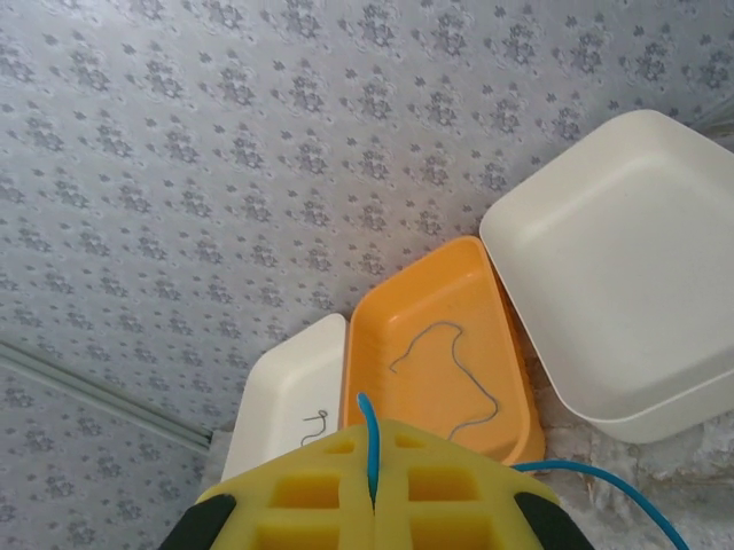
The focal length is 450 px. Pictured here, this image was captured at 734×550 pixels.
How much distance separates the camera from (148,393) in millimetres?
923

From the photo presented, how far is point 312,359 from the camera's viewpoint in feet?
2.749

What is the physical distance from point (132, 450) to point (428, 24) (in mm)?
921

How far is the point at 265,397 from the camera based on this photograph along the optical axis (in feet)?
2.750

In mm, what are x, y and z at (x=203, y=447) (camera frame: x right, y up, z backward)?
(-371, -387, -1000)

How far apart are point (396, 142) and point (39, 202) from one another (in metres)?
0.518

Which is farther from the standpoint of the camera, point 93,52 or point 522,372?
point 93,52

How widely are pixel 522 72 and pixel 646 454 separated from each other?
17.56 inches

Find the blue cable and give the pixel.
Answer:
(372, 426)

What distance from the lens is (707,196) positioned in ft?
1.645

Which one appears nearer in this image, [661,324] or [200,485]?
[661,324]

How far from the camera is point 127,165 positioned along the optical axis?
0.609 m

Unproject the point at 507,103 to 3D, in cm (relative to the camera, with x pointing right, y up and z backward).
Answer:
(18.0, 22.3, -57.7)

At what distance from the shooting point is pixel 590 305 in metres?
0.523

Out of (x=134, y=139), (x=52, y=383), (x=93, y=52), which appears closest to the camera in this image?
(x=93, y=52)

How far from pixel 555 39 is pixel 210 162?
18.32 inches

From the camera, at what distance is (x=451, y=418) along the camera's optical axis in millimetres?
561

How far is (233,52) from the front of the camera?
20.71 inches
